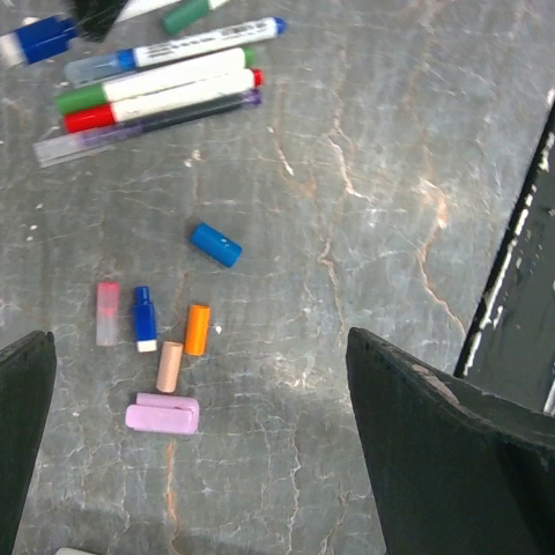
Measured from the fingertips, the blue cap at column 45, row 35 is 18 cm away.
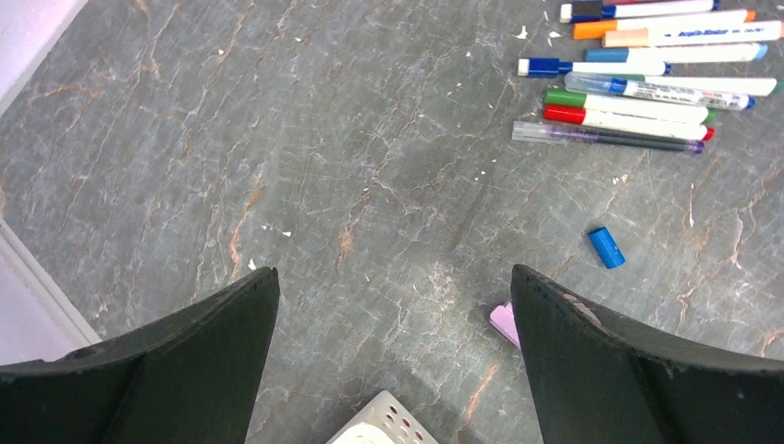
Measured from the fingertips, the blue plastic cap at column 613, row 259 is 23 cm away.
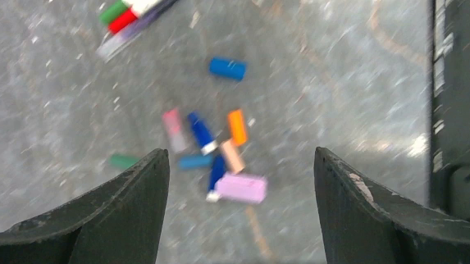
Measured from the fingertips, the blue cylindrical cap at column 225, row 66 is 18 cm away.
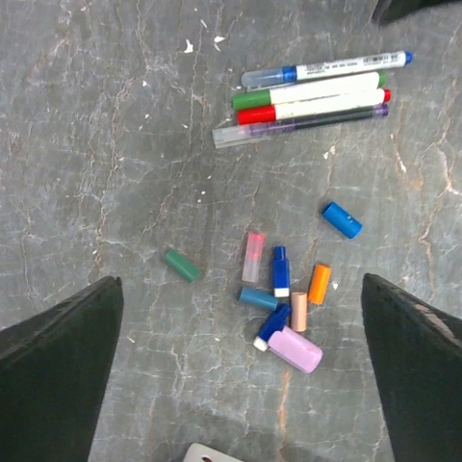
Measured from the fingertips, the pen at column 238, row 135 is 20 cm away.
